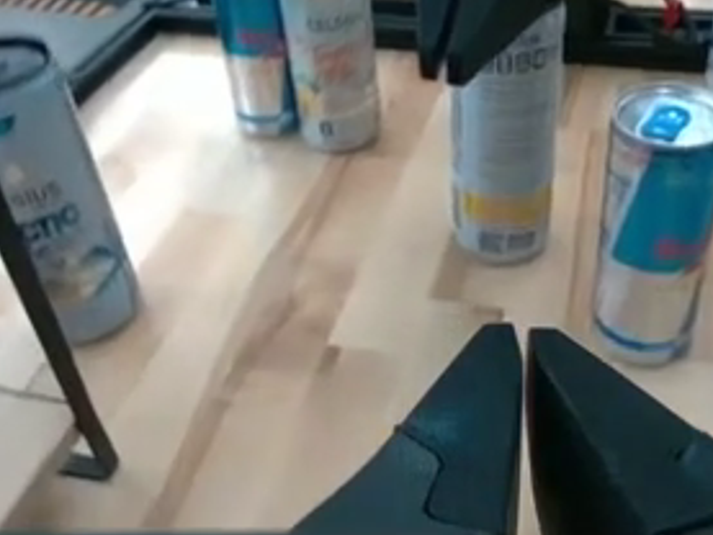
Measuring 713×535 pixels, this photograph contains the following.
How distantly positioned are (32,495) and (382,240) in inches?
9.31

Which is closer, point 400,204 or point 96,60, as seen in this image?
point 400,204

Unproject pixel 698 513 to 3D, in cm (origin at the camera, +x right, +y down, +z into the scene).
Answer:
(2.5, 1.8, 5.9)

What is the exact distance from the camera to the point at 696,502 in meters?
0.060

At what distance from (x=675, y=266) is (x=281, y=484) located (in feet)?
0.667

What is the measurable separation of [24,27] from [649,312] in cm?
280.6

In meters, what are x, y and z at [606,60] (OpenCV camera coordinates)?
(0.199, -0.164, 0.637)

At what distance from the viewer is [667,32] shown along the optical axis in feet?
2.027

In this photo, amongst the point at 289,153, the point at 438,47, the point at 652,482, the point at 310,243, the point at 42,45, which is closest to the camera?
the point at 652,482

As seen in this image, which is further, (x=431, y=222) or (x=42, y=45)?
(x=431, y=222)

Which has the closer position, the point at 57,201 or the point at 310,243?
the point at 57,201

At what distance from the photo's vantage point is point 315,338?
1.486 feet

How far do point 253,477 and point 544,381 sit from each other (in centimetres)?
32.3

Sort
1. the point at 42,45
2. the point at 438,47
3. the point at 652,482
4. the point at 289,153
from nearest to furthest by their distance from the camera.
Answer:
the point at 652,482 → the point at 438,47 → the point at 42,45 → the point at 289,153

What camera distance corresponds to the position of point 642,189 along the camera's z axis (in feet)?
1.126

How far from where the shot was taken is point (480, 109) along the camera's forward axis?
0.413 meters

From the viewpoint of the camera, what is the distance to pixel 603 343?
16.66 inches

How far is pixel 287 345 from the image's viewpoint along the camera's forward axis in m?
0.450

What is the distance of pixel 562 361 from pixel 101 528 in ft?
1.104

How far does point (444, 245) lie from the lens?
1.632ft

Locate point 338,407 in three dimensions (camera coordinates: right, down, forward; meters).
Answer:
(-0.007, 0.068, 0.417)

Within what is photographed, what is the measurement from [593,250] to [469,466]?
43.3 cm

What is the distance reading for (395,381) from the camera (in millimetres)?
423
